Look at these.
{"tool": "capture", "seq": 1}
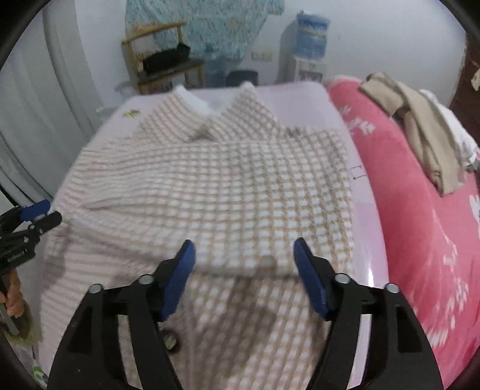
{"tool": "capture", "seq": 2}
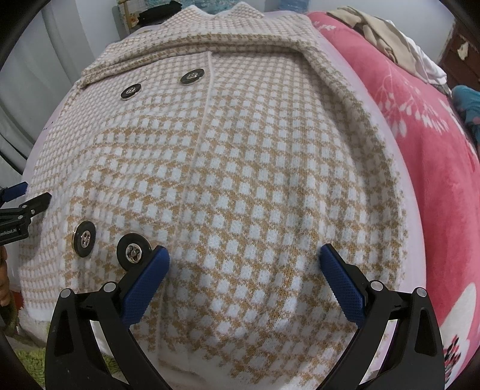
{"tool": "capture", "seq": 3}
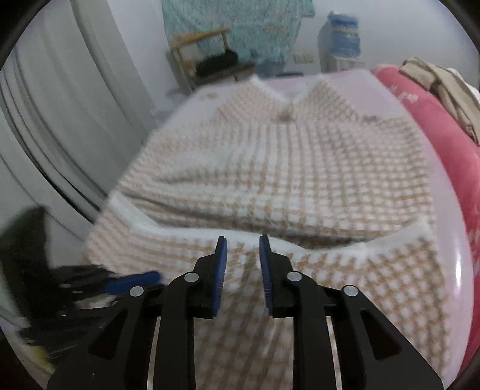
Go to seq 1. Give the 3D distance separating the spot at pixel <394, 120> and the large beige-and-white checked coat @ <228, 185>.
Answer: 354 millimetres.
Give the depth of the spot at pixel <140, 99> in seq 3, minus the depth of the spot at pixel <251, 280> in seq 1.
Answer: 1030 millimetres.
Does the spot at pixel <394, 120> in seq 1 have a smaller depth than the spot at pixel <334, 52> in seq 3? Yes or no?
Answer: Yes.
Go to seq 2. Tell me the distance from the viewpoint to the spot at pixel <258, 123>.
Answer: 137 millimetres.
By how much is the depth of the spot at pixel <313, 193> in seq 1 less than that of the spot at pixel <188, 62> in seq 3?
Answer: 933 millimetres.
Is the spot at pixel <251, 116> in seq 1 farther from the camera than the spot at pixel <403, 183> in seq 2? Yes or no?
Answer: Yes.
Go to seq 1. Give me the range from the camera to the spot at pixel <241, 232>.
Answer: 165 millimetres.
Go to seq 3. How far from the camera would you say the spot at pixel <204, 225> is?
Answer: 162 millimetres.
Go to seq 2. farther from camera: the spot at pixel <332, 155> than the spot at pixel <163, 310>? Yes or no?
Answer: Yes.
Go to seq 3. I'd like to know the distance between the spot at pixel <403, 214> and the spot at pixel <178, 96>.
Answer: 1756 millimetres.
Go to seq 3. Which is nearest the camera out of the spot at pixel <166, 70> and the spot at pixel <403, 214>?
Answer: The spot at pixel <403, 214>.
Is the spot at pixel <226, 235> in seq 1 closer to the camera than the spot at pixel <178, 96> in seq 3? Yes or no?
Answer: Yes.
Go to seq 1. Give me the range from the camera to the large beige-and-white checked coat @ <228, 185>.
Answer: 201 millimetres.
